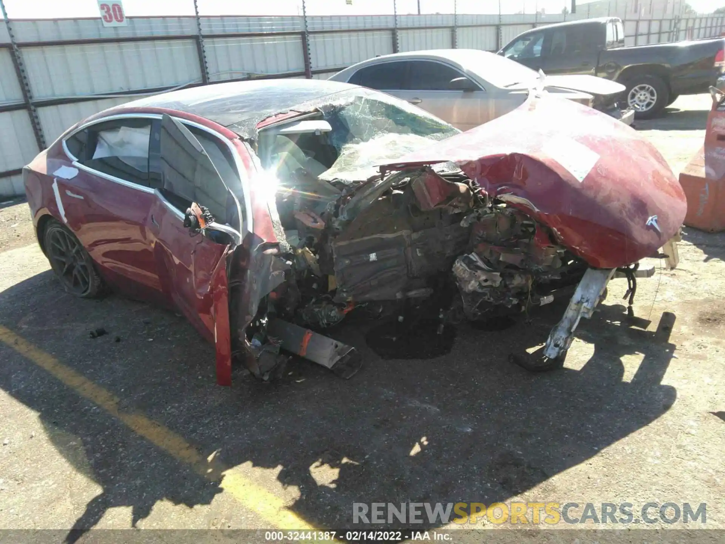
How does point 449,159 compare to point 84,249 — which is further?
point 84,249

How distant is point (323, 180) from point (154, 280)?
4.58ft

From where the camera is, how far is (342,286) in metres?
3.51

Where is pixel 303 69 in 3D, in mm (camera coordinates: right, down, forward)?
(-1367, -4657, 12578)

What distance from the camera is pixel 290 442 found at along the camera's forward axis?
293cm

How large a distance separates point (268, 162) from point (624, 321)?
2708 mm

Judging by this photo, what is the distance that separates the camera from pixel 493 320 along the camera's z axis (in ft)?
13.1

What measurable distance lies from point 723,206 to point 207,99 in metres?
4.81

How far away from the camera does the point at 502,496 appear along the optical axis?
2.50 meters

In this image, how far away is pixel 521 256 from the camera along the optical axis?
3.32m

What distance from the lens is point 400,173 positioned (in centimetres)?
329

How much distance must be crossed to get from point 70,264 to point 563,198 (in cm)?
405

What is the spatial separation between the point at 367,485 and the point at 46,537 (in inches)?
58.0

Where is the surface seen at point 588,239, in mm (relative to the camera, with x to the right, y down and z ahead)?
(1213, -176, 2941)

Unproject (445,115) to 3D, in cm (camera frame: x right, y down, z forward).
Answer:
(117, -220, 770)

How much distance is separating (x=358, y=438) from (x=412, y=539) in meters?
0.68

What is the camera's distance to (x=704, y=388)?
312cm

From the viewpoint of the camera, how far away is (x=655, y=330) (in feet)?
12.3

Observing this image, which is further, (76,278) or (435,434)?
(76,278)

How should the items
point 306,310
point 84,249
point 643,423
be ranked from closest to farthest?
point 643,423, point 306,310, point 84,249

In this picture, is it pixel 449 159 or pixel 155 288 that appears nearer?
pixel 449 159

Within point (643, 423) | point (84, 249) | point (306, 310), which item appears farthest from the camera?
point (84, 249)

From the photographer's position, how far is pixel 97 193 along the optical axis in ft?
13.3
